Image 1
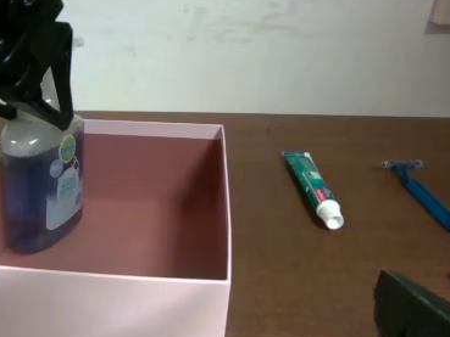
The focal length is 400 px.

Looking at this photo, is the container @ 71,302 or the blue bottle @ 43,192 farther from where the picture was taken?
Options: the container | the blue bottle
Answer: the blue bottle
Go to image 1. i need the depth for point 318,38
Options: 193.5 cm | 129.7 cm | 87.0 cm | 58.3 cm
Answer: 58.3 cm
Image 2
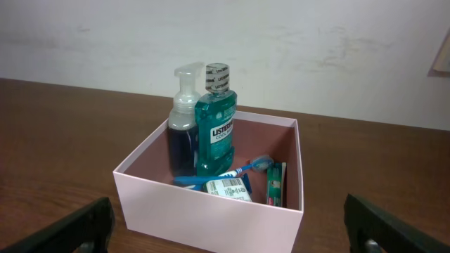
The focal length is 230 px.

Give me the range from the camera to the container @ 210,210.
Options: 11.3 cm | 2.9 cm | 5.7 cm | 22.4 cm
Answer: 22.4 cm
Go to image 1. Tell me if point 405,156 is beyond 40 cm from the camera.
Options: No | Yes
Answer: Yes
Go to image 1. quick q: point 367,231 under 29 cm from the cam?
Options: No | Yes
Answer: No
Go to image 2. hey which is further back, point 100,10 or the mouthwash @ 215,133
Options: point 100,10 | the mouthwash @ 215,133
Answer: point 100,10
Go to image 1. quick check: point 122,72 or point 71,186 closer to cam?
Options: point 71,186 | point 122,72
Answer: point 71,186
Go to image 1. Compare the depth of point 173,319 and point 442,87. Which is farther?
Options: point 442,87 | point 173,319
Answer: point 442,87
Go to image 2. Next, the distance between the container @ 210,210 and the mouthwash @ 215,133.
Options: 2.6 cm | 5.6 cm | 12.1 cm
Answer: 12.1 cm
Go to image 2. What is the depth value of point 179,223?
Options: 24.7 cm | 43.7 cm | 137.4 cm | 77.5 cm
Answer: 24.7 cm
